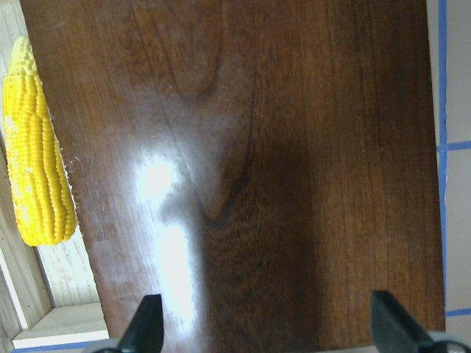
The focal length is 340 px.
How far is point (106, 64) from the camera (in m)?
0.224
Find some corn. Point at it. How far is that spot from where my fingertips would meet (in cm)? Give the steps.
Where the fingertips would meet: at (263, 300), depth ≈ 16.0 cm
Corn: at (43, 202), depth ≈ 29.6 cm
Forward = object depth - fingertip depth = 29.6 - 16.0 = 13.6 cm
Right of the fingertips ≈ -18.1 cm
Down from the fingertips ≈ -3.6 cm
Total distance = √(forward² + right² + down²) = √(13.6² + (-18.1)² + (-3.6)²) = 22.9 cm
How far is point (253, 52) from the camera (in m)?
0.221
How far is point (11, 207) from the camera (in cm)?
33.7
